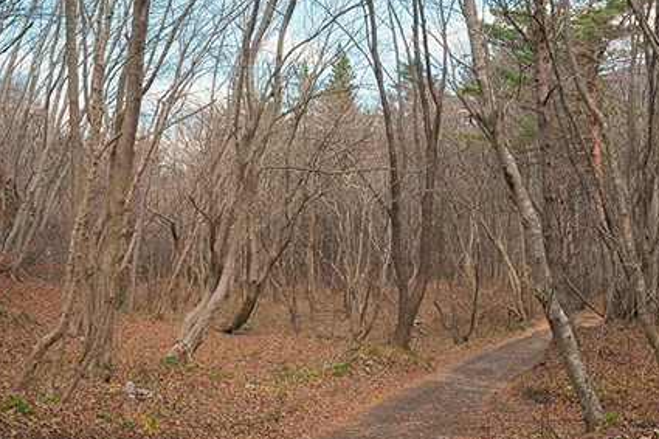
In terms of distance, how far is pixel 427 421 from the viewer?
11.6 meters

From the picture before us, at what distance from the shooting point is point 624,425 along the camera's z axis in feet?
22.8

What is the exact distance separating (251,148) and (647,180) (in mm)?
8674

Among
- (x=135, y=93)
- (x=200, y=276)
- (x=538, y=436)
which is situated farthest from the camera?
(x=200, y=276)

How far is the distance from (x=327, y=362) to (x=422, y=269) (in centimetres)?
391

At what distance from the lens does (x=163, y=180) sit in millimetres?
33929

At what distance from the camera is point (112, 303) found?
12404 millimetres

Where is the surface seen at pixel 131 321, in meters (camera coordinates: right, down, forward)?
(-7.25, 3.76, 24.65)

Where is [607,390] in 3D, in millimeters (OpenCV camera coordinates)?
(5475, 3369, 13217)

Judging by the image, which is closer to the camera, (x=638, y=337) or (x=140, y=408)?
(x=140, y=408)

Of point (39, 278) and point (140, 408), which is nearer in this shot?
point (140, 408)

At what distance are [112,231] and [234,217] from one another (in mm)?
5615

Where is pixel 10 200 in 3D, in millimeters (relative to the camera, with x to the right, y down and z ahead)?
(-12235, -693, 26067)

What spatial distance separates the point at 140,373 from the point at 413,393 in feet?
18.1

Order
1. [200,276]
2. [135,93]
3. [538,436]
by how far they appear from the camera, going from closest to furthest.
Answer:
[538,436], [135,93], [200,276]

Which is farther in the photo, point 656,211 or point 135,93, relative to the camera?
point 135,93

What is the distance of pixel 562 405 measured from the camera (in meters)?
12.3

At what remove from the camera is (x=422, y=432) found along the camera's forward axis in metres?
10.8

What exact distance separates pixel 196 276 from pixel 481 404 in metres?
19.3

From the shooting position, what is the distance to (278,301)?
3530 centimetres

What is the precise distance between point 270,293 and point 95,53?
84.8 ft

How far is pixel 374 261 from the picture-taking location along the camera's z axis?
2522cm

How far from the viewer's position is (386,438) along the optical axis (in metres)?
10.3
